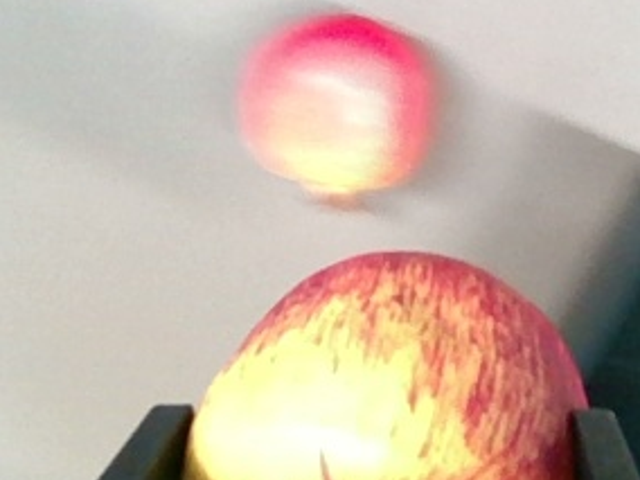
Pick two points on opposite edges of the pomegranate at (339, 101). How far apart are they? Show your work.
Real span ≈ 8.1 cm
Endpoints: (339, 14), (339, 201)
Span in the image = 201 - 14 = 187 px
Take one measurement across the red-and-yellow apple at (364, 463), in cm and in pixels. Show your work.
Real span ≈ 6.4 cm
Endpoints: (185, 463), (573, 463)
Span in the image = 573 - 185 = 388 px
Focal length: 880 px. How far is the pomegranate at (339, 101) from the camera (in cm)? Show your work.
Depth = focal length × real span / span in the image = 880 × 8.1 / 187 = 38.1 cm
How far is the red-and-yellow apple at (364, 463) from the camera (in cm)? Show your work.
Depth = focal length × real span / span in the image = 880 × 6.4 / 388 = 14.5 cm
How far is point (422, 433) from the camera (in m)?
0.14
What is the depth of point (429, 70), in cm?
41.7
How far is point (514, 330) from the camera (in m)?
0.16
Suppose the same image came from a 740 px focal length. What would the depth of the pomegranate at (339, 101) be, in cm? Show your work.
Depth = focal length × real span / span in the image = 740 × 8.1 / 187 = 32.1 cm
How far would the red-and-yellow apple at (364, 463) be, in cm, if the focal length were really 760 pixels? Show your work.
Depth = focal length × real span / span in the image = 760 × 6.4 / 388 = 12.5 cm
